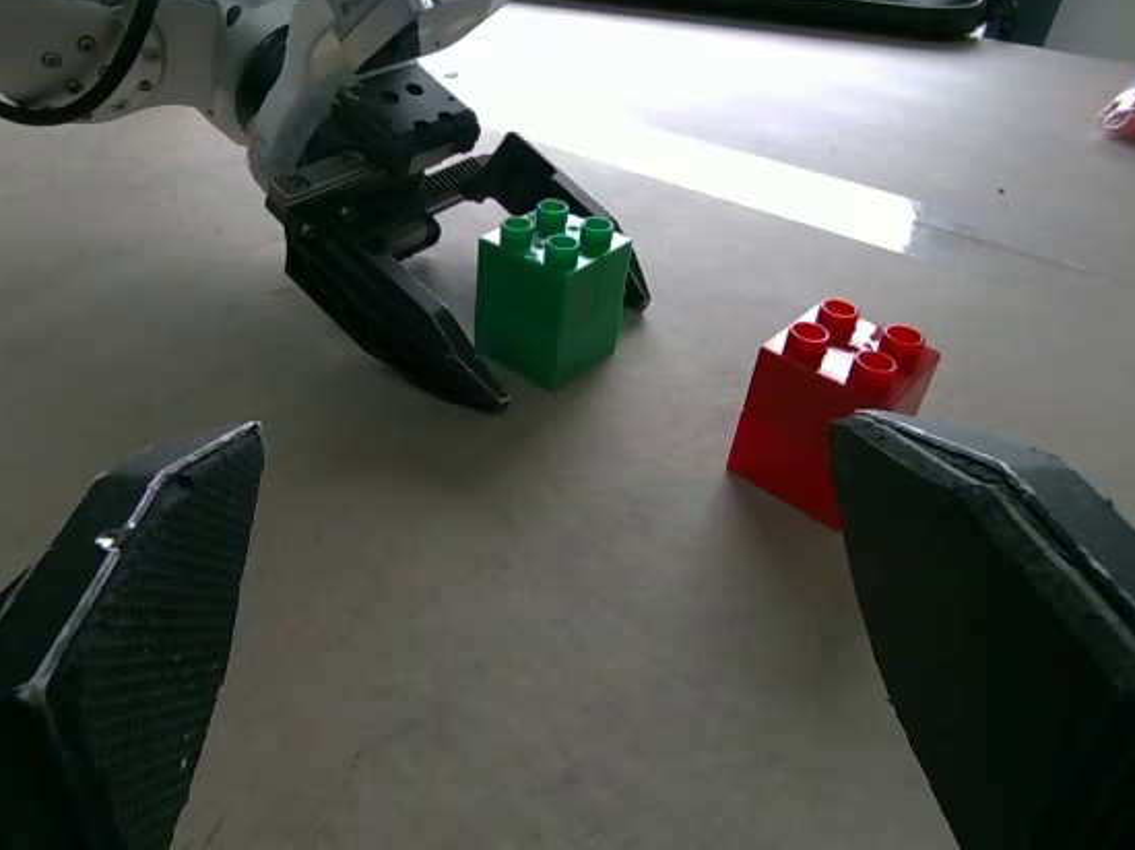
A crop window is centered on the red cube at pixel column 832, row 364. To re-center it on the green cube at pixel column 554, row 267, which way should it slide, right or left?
left
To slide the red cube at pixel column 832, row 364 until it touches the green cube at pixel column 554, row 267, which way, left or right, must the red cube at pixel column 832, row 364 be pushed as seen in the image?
left
